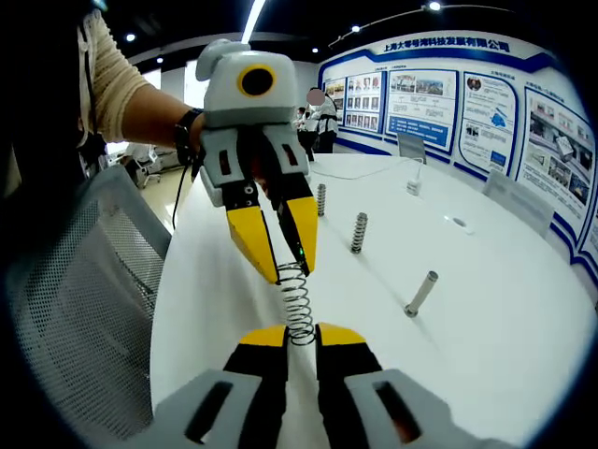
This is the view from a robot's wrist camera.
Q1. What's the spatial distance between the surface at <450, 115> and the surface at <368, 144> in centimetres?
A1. Approximately 163.6 centimetres

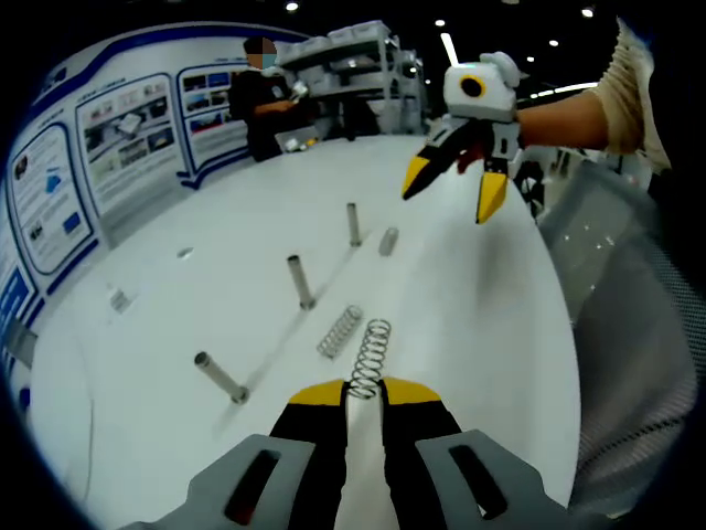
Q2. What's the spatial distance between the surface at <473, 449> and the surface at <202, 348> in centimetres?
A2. Approximately 24.2 centimetres

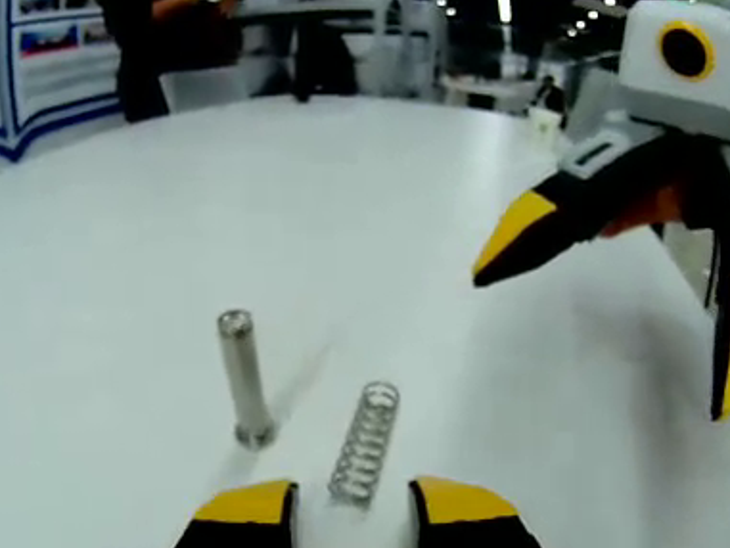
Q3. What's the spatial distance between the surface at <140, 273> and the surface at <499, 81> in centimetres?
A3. Approximately 600.6 centimetres

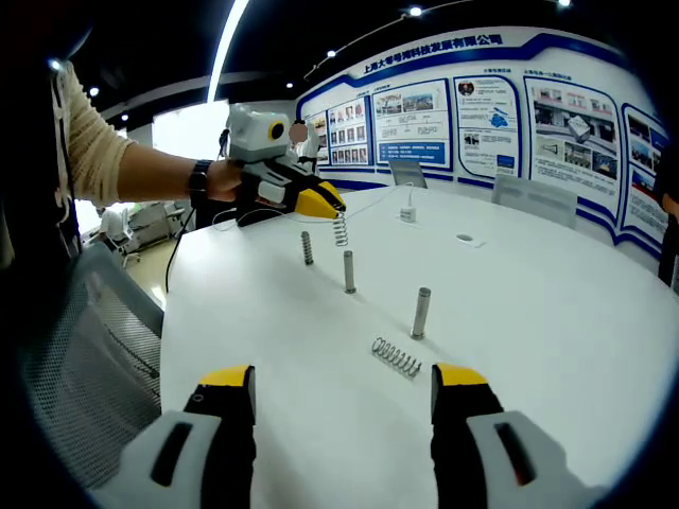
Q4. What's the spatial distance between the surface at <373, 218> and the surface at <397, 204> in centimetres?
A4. Approximately 22.0 centimetres

